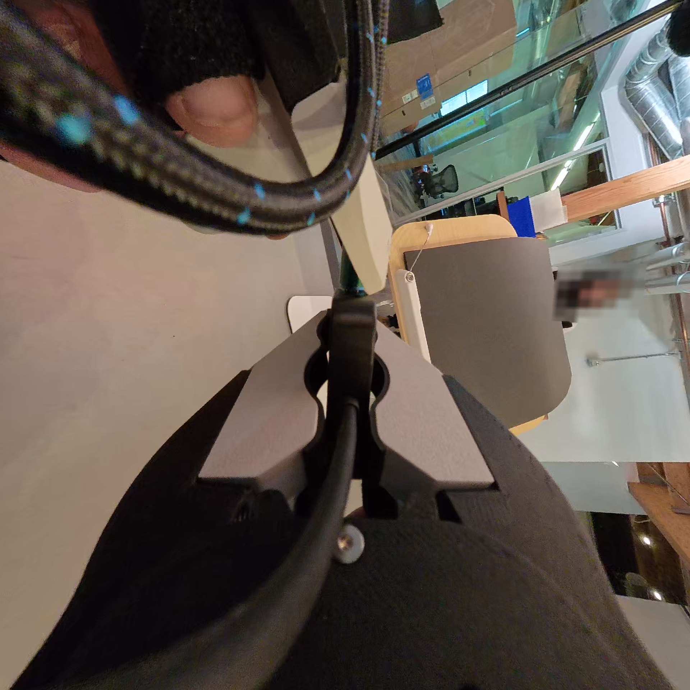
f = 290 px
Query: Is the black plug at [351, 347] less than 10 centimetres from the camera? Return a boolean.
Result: True
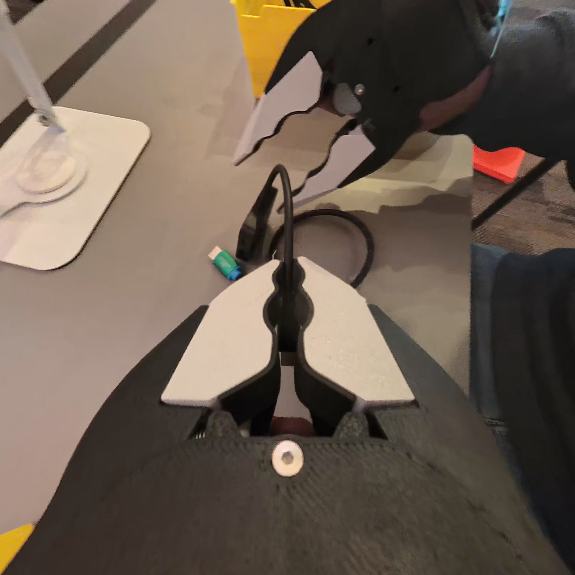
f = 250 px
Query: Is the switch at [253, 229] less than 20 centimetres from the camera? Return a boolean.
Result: False
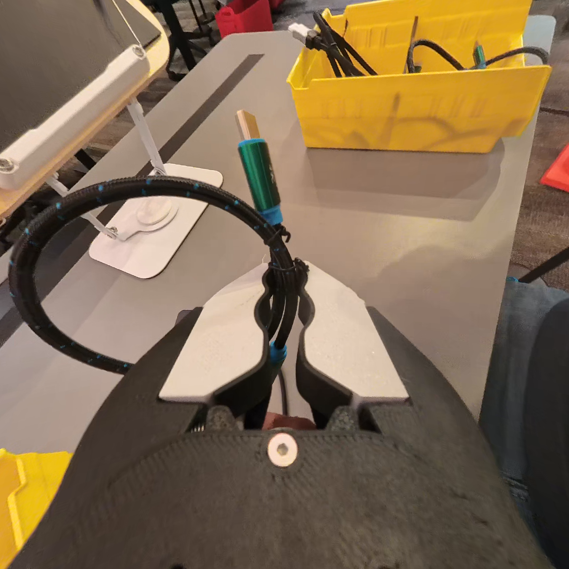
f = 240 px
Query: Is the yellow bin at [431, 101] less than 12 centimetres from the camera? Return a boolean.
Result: False
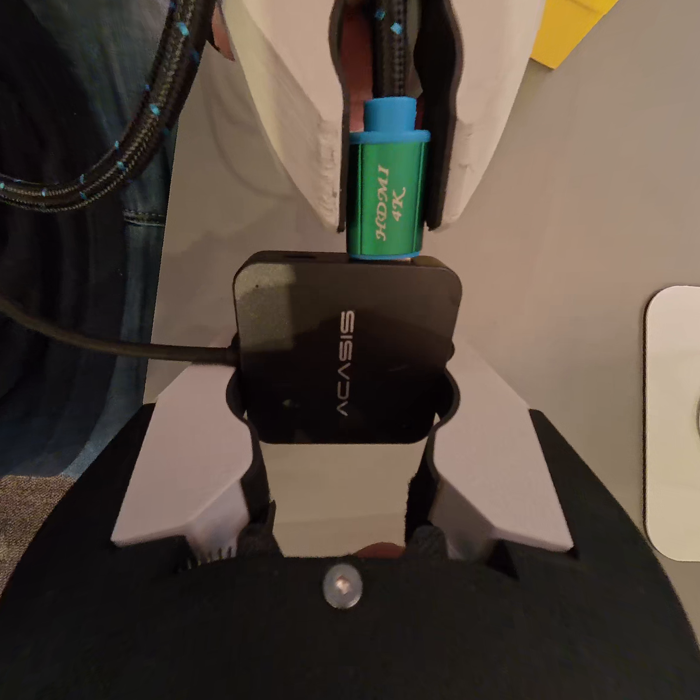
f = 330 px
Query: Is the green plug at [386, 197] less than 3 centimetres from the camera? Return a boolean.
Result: False
